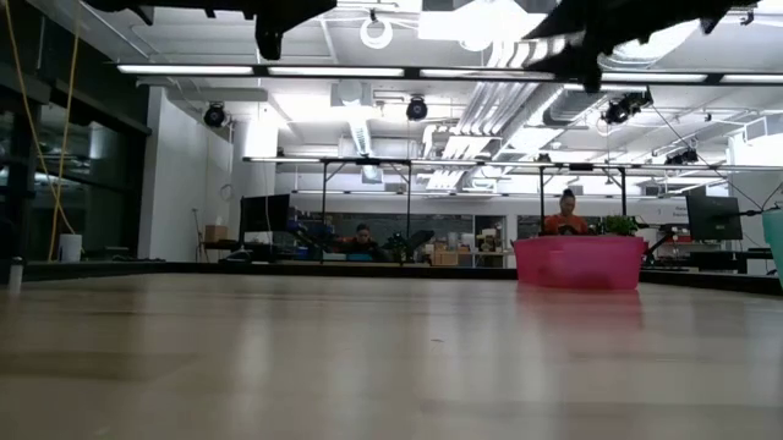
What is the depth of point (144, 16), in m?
0.43
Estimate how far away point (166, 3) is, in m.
0.43
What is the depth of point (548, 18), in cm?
49.4
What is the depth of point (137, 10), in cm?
41.6
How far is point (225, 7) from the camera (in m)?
0.44
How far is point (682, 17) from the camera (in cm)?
46.8
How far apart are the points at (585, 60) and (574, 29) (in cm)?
7.8
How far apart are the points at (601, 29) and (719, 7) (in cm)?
11.8
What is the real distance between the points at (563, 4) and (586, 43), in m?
0.06
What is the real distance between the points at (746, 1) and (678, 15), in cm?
7.7
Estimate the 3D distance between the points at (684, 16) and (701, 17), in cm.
2.6
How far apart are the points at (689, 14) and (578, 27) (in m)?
0.13
